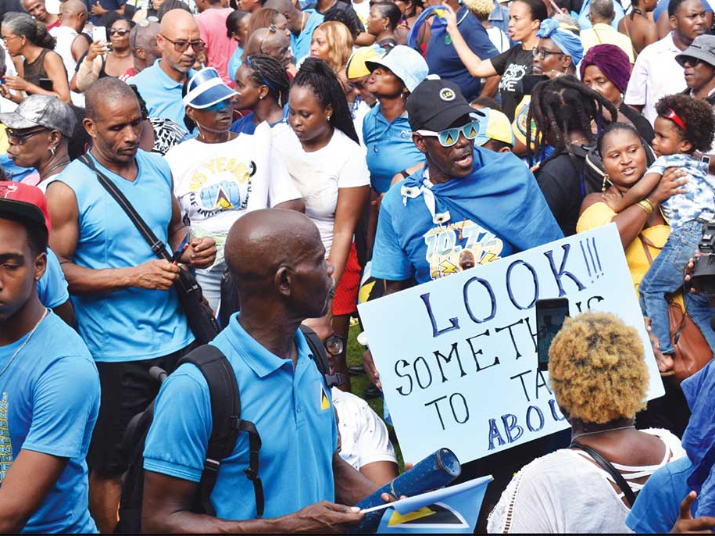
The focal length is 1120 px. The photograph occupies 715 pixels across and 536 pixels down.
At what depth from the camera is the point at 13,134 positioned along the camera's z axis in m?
6.09

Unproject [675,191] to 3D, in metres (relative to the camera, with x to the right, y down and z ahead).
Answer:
(1.62, -0.39, 5.65)

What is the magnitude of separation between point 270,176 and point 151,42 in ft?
13.6

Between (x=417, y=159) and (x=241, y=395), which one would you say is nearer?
(x=241, y=395)

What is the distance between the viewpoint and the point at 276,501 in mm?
3334

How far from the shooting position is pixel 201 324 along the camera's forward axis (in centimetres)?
565

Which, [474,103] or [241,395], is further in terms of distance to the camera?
[474,103]

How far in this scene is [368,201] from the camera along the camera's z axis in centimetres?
714

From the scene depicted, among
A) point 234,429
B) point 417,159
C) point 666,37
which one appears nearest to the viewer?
point 234,429

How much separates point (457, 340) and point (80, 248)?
1.87 metres

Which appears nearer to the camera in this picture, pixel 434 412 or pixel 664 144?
pixel 434 412

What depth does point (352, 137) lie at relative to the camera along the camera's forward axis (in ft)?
24.2

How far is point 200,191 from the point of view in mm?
6308

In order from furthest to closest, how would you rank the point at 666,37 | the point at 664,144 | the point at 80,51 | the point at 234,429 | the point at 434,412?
the point at 80,51
the point at 666,37
the point at 664,144
the point at 434,412
the point at 234,429

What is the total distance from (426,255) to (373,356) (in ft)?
2.14

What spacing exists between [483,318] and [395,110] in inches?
113

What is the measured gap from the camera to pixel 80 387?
138 inches

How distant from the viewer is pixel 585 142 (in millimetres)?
6443

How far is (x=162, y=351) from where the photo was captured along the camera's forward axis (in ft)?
18.1

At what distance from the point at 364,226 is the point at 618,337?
15.5 feet

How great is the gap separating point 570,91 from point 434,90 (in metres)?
1.51

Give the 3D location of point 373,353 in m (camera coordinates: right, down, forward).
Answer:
(0.07, 0.37, 4.86)

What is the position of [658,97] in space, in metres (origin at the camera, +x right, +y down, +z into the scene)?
(2.41, -1.37, 8.91)
